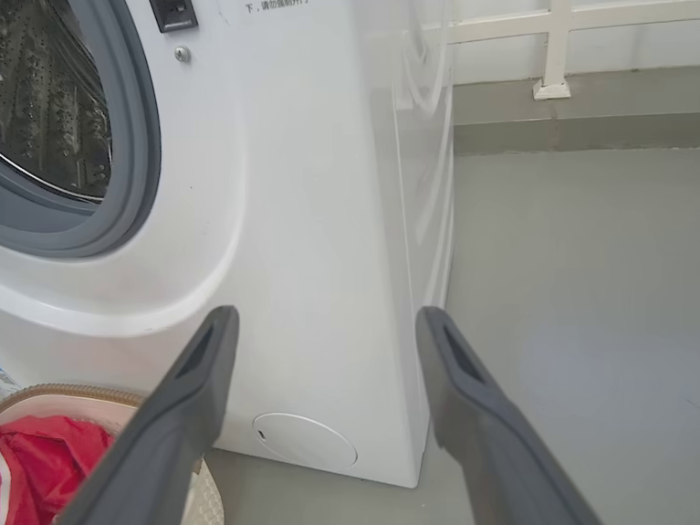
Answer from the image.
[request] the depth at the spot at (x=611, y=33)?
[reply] Roughly 86.1 centimetres
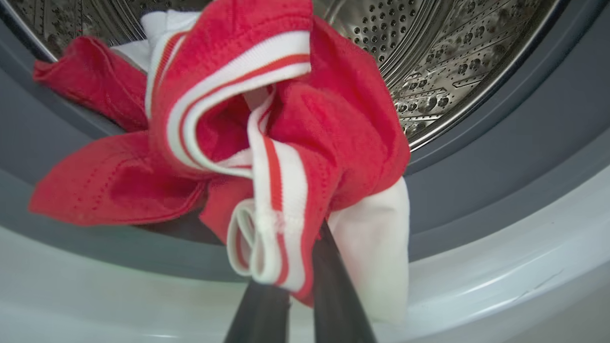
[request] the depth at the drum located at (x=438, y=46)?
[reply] Roughly 31.9 centimetres
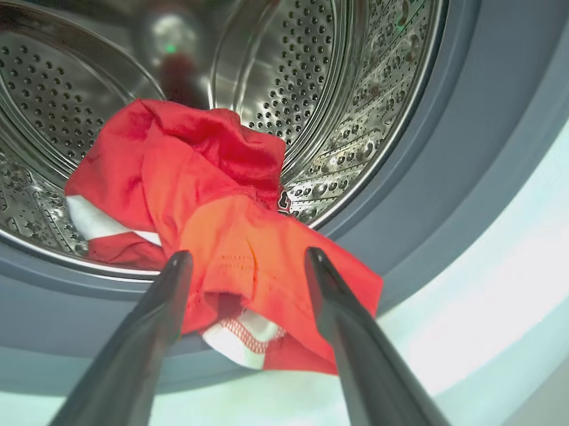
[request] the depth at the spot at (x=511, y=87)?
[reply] Roughly 12.0 centimetres
